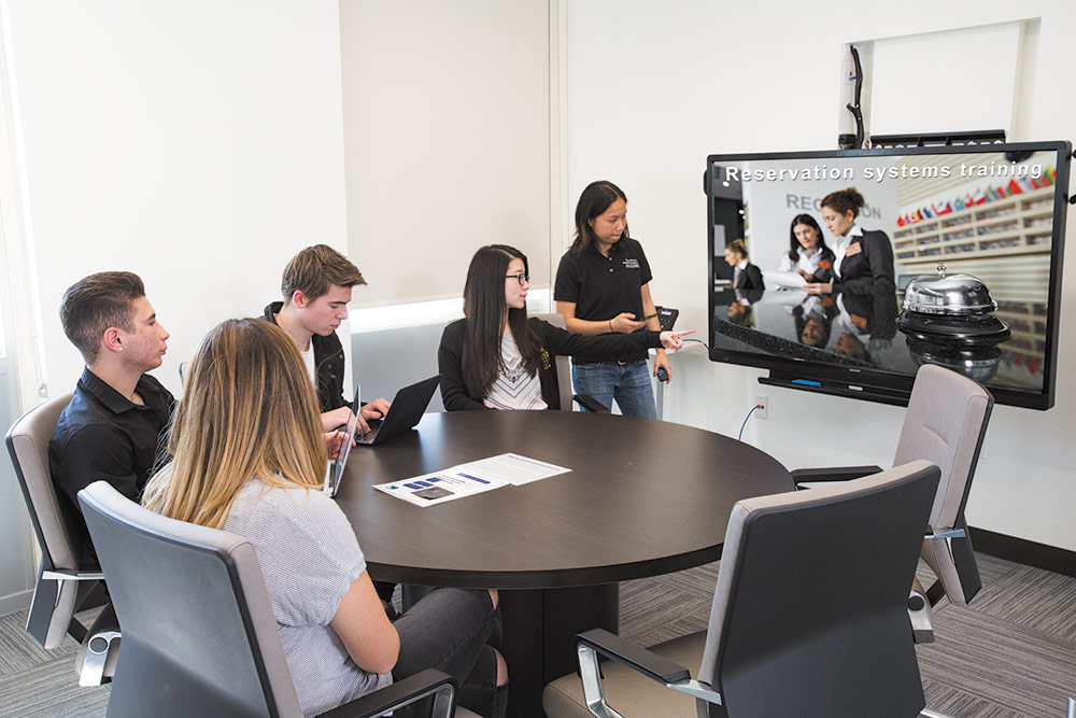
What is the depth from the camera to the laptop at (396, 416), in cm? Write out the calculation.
Edges: (435, 375), (374, 445)
Physical span parallel to the image plane ≈ 27.5 cm
Span in pixels = sqrt((435 - 374)^2 + (445 - 375)^2) = 93 px
Focal length ≈ 940 px
Depth = focal length * physical span / span in pixels = 940 * 27.5 / 93 = 278.0 cm
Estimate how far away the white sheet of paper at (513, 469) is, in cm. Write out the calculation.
Edges: (467, 464), (570, 470)
Physical span parallel to the image plane ≈ 27.8 cm
Span in pixels = sqrt((570 - 467)^2 + (470 - 464)^2) = 103 px
Depth = focal length * physical span / span in pixels = 940 * 27.8 / 103 = 253.7 cm
